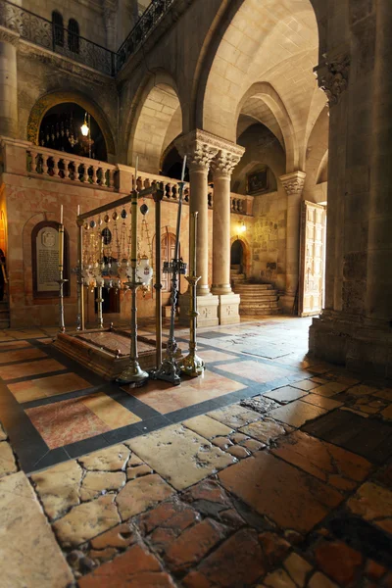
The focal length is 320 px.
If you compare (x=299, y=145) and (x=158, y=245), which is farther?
(x=299, y=145)

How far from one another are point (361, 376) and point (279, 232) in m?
9.45

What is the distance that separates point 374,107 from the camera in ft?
13.8

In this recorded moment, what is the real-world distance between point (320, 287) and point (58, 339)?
977 cm

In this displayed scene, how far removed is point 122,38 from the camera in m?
12.6

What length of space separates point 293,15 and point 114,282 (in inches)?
314

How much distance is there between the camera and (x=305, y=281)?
37.6 ft

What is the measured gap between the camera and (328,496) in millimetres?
1888

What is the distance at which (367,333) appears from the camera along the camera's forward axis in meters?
4.27

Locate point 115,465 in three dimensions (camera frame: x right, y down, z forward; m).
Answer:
(-0.55, 1.17, 2.16)

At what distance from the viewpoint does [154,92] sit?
10.5m

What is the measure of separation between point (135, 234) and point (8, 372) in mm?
2637

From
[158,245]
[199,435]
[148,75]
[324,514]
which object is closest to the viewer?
[324,514]

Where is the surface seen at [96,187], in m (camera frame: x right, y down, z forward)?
(-3.04, -3.24, 9.67)

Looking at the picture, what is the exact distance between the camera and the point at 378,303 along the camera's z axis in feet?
14.0

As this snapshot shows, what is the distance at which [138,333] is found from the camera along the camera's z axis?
7.39 meters

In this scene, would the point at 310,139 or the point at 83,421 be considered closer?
the point at 83,421

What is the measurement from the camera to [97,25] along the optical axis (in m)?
13.0

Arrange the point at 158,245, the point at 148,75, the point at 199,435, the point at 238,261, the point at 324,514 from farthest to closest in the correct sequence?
the point at 238,261, the point at 148,75, the point at 158,245, the point at 199,435, the point at 324,514

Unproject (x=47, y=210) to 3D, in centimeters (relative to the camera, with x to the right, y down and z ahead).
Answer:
(-408, -230, 870)

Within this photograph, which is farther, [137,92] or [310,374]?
[137,92]

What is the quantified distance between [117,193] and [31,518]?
31.5 ft

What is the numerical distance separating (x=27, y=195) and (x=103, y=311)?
3.86 m
